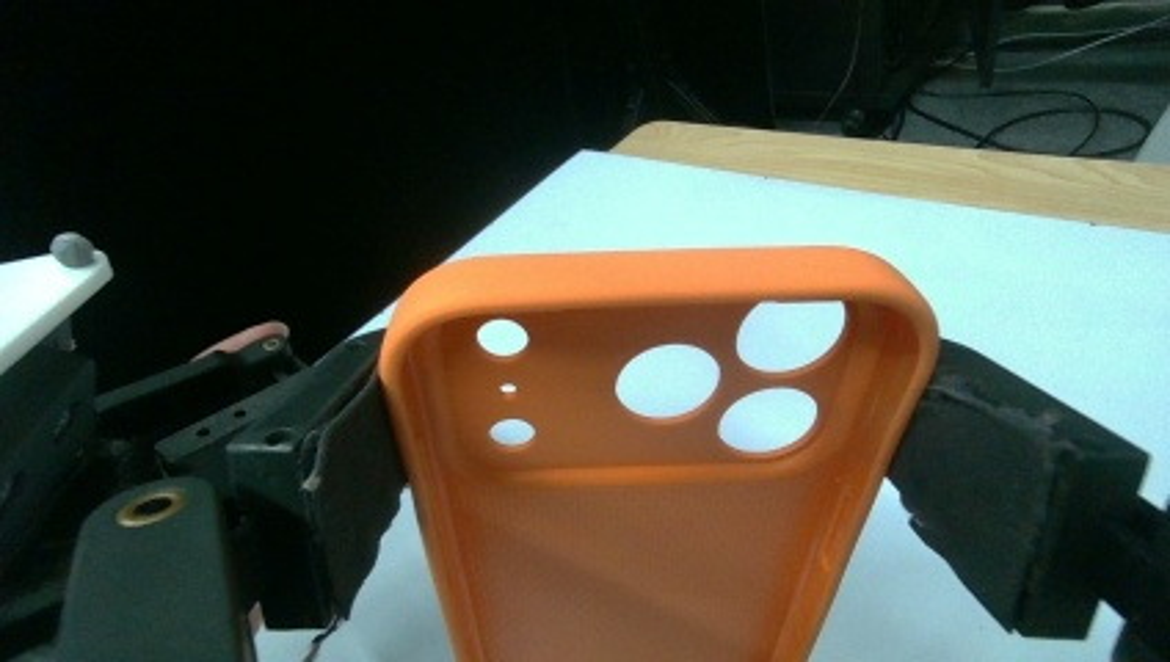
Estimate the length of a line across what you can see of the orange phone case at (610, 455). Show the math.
True span ~ 6.9 cm
Opposite edges: (404, 455), (889, 455)
Span in the image = 889 - 404 = 485 px
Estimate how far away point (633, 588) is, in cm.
10.7
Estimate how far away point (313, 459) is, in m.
0.06
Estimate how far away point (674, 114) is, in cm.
150.8
